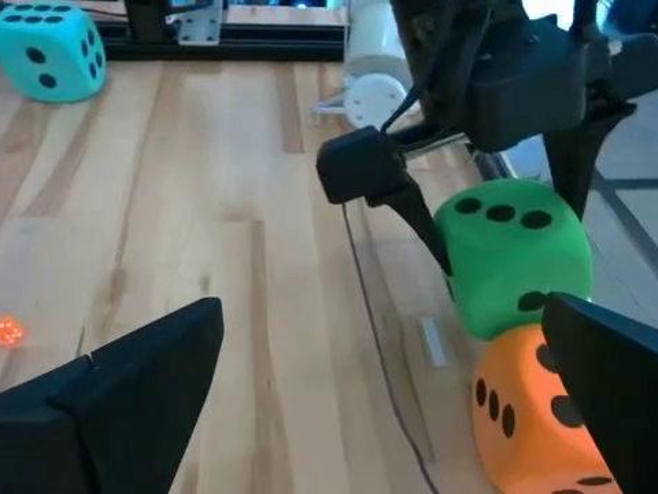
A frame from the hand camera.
farther target (the orange-red die at [533, 404], the spot at pixel [392, 34]): the spot at pixel [392, 34]
more distant: the spot at pixel [74, 310] or the spot at pixel [344, 185]: the spot at pixel [74, 310]
proximity winner the spot at pixel [263, 301] vs the spot at pixel [654, 102]: the spot at pixel [263, 301]
the spot at pixel [29, 297] depth value: 34.2 cm
the orange-red die at [533, 404] / the spot at pixel [29, 297] distance: 35.1 cm
camera depth of the spot at pixel [215, 271]: 36.7 cm
